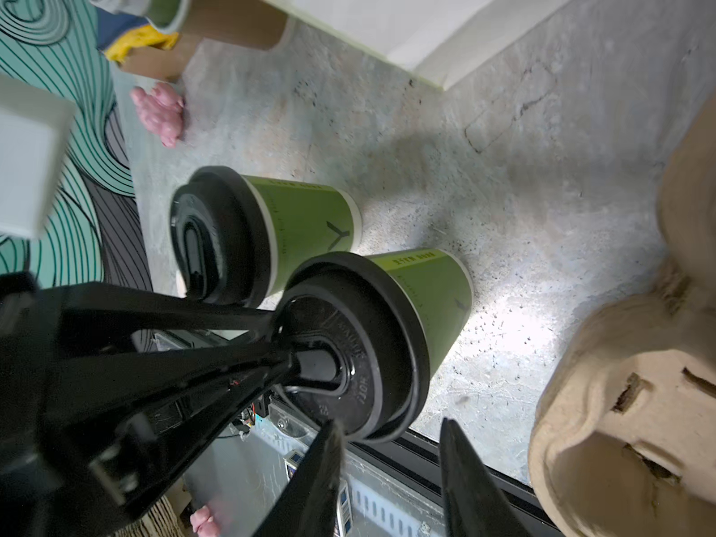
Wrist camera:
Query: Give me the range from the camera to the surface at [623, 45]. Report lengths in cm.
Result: Its depth is about 13.4 centimeters.
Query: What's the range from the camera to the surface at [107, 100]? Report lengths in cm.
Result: About 59.1 centimeters.
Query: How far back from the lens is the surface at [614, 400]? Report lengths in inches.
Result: The surface at [614, 400] sits about 4.7 inches away.
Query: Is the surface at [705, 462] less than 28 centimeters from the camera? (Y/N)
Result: Y
